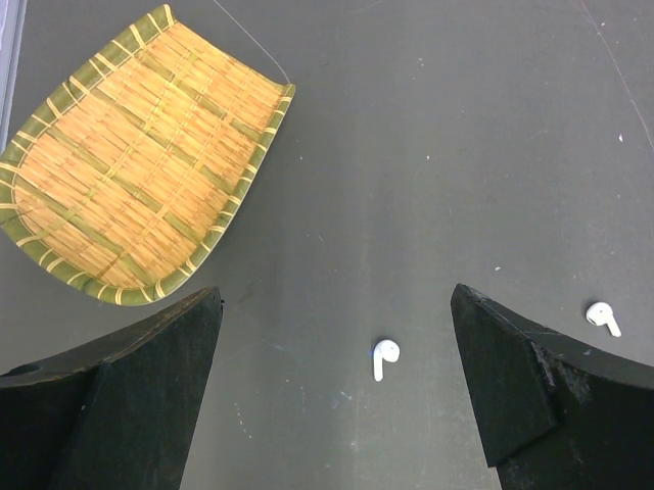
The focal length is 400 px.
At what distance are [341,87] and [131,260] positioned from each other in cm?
21.9

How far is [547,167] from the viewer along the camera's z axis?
333mm

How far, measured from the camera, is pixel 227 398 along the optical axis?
0.300 metres

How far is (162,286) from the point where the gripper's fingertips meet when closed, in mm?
174

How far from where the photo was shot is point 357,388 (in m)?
0.303

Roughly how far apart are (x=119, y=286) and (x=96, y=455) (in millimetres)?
230

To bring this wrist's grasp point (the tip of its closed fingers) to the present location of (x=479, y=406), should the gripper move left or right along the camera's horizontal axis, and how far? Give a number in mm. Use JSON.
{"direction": "right", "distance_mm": 44}

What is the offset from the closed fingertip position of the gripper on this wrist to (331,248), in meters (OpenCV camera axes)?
(-0.001, -0.017, 0.169)

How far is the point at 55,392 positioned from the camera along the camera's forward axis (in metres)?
0.065

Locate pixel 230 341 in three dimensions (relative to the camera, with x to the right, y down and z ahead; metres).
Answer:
(-0.078, 0.074, 0.306)

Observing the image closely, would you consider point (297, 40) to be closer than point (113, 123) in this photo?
No

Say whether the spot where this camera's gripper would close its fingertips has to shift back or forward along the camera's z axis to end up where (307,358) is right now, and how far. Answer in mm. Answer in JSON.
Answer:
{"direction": "forward", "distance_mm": 156}

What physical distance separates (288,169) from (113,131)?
0.140 m

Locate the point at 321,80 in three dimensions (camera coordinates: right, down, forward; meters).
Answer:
(-0.009, -0.141, 0.339)

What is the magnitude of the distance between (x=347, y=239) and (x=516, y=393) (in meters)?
0.230

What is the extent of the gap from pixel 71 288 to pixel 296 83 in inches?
9.68

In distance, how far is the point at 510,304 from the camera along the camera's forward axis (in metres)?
0.315

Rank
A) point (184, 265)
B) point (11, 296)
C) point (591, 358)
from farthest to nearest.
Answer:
point (11, 296) > point (184, 265) > point (591, 358)

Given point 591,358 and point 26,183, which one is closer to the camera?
point 591,358

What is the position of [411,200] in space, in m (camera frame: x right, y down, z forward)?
(0.064, -0.037, 0.326)

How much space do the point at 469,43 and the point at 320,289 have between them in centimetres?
25.1

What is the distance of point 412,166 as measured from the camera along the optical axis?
12.98 inches

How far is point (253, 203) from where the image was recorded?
0.322m

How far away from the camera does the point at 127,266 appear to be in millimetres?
293

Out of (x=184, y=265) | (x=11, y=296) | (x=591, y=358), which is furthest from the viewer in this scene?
(x=11, y=296)

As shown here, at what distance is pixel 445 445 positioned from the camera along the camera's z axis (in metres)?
0.299

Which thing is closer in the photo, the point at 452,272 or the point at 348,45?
the point at 452,272
